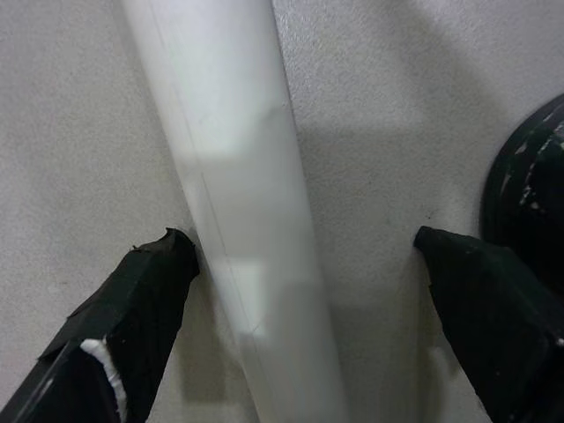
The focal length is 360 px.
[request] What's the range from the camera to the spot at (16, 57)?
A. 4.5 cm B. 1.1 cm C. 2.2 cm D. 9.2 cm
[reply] D
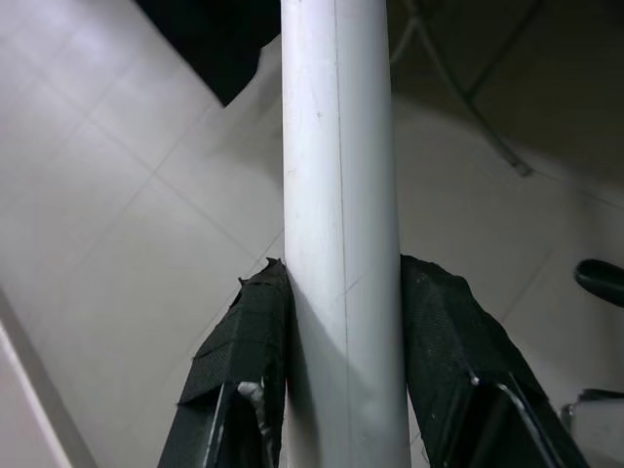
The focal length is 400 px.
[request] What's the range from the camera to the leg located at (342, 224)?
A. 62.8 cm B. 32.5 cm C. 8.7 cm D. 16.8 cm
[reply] C
